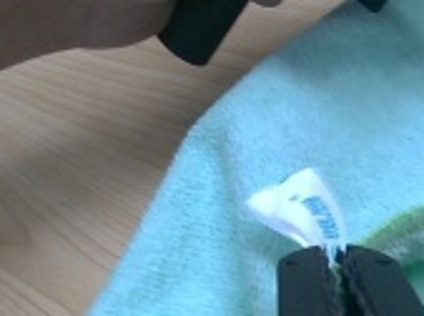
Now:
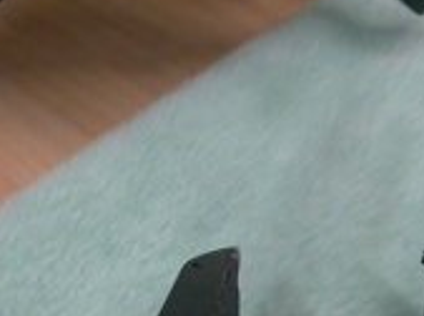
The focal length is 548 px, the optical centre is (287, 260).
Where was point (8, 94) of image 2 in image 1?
[136, 167]
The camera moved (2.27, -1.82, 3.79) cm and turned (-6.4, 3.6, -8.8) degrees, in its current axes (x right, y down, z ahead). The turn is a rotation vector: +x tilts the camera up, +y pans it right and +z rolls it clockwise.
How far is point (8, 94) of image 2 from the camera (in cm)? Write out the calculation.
Match in image 1: (136, 167)
Lens distortion: small
With the camera's turn undone = (136, 167) rotated by (6.4, -3.6, 8.8) degrees = (115, 74)
Shift in x = 115 - 8 = 107 px
Pixels from centre = 115 - 287 = -172 px
Depth = (focal length * move right - pixels from centre * move ahead) / shift = (548 * 2.27 - (-172) * 3.79) / 107 = (1243.96 - (-651.88)) / 107 = 1895.84 / 107 = 17.7 cm
